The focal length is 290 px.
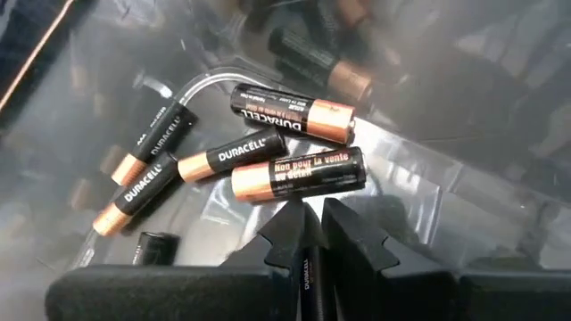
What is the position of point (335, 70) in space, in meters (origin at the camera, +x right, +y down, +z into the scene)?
(0.020, -0.039, 0.122)

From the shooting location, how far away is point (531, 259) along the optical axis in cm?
9.2

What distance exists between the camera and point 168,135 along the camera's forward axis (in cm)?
12.8

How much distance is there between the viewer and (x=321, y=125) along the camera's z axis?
109 mm

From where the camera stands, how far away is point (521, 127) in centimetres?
10.0

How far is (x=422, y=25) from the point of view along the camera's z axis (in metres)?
0.117

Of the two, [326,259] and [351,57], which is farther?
[351,57]

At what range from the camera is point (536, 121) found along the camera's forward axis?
100 mm

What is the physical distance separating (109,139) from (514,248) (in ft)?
0.560

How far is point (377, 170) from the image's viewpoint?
0.108 meters

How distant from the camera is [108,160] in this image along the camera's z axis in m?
0.136

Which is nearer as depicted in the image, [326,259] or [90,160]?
[326,259]

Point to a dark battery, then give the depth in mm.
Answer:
[306,294], 77 mm

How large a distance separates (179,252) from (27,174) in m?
0.093

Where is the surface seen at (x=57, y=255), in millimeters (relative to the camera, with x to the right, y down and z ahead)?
(-104, 41, 129)

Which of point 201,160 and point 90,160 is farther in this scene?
point 90,160

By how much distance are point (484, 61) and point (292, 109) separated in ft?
0.247

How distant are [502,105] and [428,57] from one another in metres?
0.032
